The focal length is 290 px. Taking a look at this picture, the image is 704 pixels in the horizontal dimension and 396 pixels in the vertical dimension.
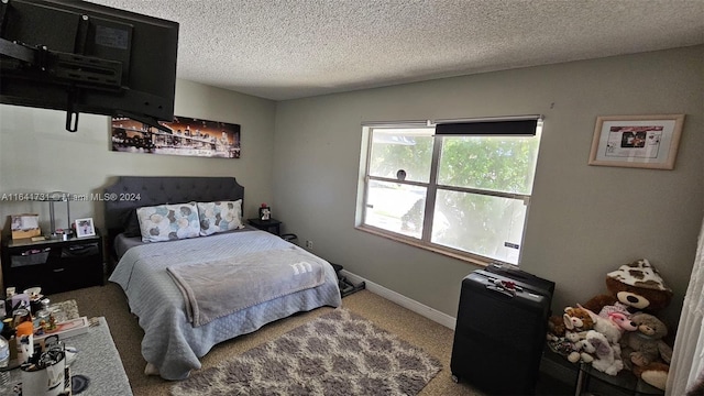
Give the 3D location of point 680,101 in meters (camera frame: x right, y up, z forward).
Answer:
(1.85, 0.54, 1.61)

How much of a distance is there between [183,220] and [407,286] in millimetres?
2511

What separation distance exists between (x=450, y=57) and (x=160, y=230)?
3.15 m

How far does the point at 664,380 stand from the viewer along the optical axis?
1.41 meters

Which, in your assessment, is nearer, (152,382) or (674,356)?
(674,356)

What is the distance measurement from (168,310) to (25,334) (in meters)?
0.88

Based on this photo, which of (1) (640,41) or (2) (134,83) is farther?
(1) (640,41)

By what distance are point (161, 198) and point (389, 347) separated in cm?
301

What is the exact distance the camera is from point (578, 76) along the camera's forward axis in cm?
193

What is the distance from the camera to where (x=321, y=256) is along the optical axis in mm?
3729

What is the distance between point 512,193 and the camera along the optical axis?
2.33 meters

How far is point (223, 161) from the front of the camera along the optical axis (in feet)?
12.7

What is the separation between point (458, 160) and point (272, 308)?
2097mm

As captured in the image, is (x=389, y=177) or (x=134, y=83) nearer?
(x=134, y=83)

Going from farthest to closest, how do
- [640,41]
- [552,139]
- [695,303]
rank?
[552,139] > [640,41] > [695,303]

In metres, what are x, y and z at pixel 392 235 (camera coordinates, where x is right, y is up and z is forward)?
(0.43, -0.41, 3.09)

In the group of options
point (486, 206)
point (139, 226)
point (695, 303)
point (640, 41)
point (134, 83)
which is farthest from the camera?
point (139, 226)

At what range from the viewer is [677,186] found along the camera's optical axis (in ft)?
5.36

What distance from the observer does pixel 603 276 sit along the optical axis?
6.14ft

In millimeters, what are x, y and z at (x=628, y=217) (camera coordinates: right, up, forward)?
(1715, -119, 1779)

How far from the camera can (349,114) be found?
10.9 feet

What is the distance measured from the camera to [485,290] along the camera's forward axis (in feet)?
6.05

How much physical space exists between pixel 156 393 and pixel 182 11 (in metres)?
2.26
